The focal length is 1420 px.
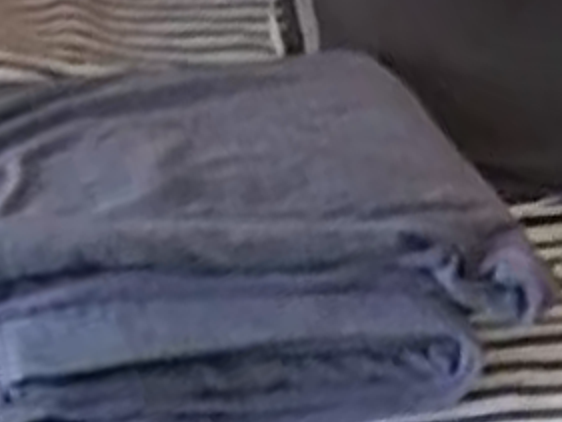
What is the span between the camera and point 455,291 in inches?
30.98

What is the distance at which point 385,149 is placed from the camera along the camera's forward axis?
844mm

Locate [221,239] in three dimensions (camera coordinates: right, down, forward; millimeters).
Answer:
(-30, 14, 742)

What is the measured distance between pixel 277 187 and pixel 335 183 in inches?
1.29

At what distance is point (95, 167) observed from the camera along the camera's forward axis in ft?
2.594

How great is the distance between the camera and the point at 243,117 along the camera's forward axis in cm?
85.1

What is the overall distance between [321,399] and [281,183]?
4.71 inches

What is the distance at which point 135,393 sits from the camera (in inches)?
29.32

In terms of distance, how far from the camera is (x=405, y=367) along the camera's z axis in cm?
78.5

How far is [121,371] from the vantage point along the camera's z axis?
0.737 metres

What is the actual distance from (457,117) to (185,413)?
0.397 m

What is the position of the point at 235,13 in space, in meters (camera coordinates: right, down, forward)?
(-0.037, -0.160, 1.156)

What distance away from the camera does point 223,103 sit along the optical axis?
84.9 cm

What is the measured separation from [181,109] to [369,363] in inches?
7.40

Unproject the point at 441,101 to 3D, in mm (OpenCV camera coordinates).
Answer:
(119, -82, 1053)

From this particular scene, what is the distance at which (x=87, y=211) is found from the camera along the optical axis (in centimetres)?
74.6
